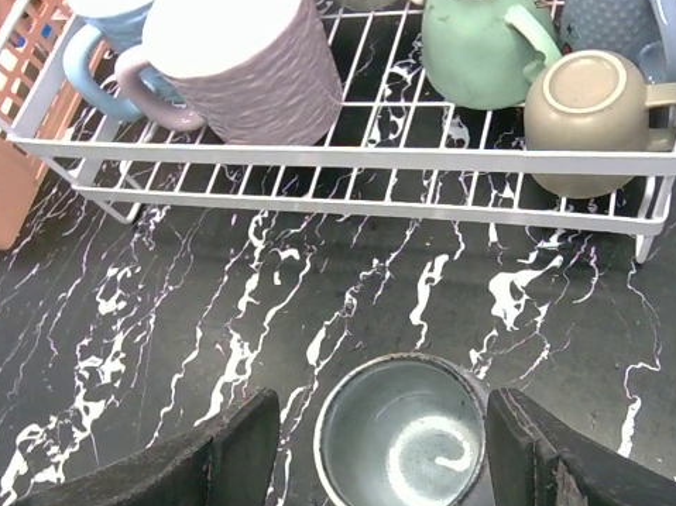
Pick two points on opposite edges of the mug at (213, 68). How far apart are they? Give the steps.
Actual span ~ 13.5 cm
Edge pixels: (116, 68), (336, 68)
Apparent span = 336 - 116 = 220 px
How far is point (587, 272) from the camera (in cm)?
34.3
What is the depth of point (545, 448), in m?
0.10
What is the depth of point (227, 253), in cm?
41.5
